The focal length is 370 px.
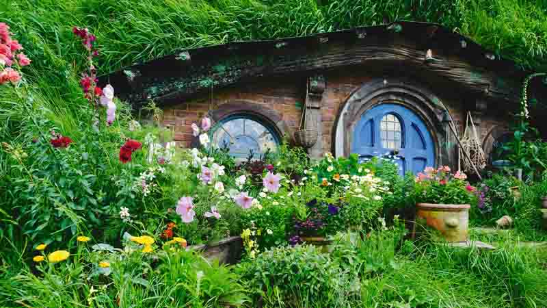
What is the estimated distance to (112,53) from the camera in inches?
218

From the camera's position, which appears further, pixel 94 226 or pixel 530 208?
pixel 530 208

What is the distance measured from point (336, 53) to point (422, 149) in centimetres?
265

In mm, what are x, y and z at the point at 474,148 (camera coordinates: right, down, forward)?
(3897, -113, 7230)

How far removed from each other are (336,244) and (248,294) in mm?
1040

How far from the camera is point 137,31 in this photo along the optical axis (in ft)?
18.9

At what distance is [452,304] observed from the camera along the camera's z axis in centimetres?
295

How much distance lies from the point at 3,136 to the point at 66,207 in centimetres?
135

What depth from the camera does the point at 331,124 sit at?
654 cm

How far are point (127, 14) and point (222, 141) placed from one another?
248 centimetres

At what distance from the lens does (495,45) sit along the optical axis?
7.48 m

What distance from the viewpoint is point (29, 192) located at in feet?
8.09

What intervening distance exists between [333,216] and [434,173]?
1.84 metres

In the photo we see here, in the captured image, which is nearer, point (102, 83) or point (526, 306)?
point (526, 306)

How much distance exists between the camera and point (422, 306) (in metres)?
2.93

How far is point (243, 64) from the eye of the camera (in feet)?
18.7

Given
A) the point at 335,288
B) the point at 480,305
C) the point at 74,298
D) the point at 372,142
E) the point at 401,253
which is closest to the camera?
the point at 74,298

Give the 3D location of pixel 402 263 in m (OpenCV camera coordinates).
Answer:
(1.12, 0.95, 3.22)

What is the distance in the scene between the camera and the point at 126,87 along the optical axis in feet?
17.0

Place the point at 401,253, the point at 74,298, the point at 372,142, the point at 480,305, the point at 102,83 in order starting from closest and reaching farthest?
the point at 74,298 < the point at 480,305 < the point at 401,253 < the point at 102,83 < the point at 372,142

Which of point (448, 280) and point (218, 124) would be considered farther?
point (218, 124)

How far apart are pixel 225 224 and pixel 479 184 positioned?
511 cm

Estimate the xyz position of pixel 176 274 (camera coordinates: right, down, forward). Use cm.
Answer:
(-60, 74, 229)
